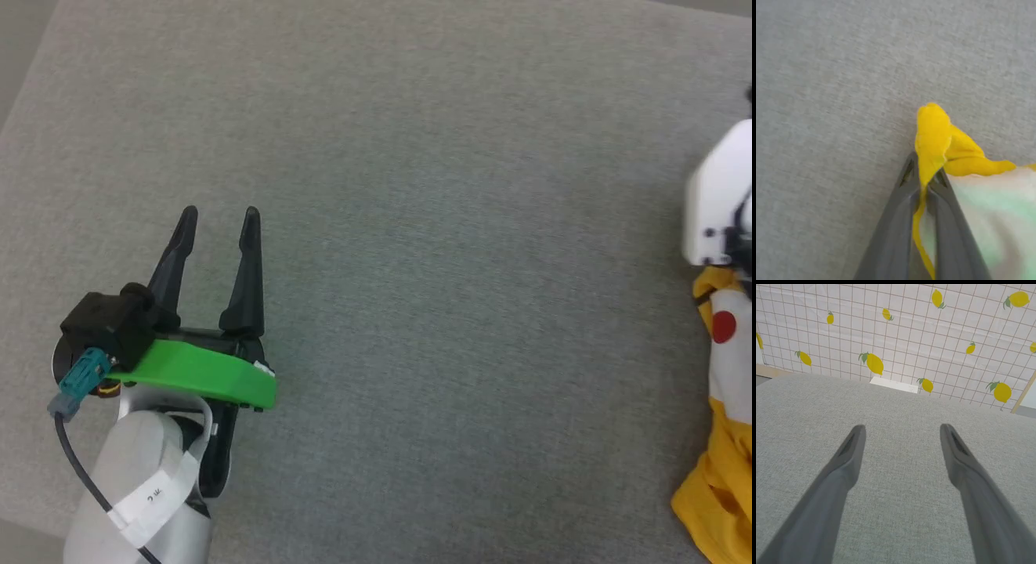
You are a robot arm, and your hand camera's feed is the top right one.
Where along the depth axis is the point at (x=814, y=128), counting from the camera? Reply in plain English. I'd estimate 103 millimeters.
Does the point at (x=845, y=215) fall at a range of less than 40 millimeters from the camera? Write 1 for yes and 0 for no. 0
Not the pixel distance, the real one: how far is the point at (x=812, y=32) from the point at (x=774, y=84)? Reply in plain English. I'd say 35 millimeters.
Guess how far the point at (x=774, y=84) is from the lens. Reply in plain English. It's 108 millimeters away.
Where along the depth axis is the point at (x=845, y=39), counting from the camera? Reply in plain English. Around 108 millimeters.
